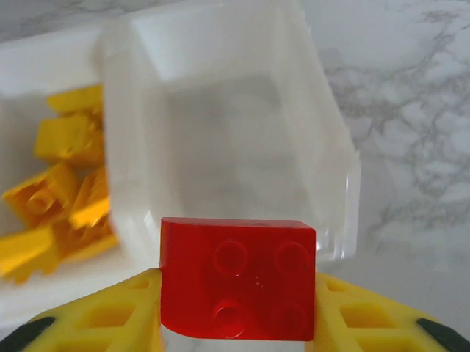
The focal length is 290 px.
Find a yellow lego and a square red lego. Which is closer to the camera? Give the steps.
Yellow lego: at (42, 199), depth ~ 19.7 cm
Square red lego: at (239, 281), depth ~ 7.9 cm
Depths: 7.9 < 19.7
Closer: square red lego
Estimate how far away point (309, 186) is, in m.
0.218
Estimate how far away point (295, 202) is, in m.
0.221
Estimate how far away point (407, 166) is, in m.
0.224
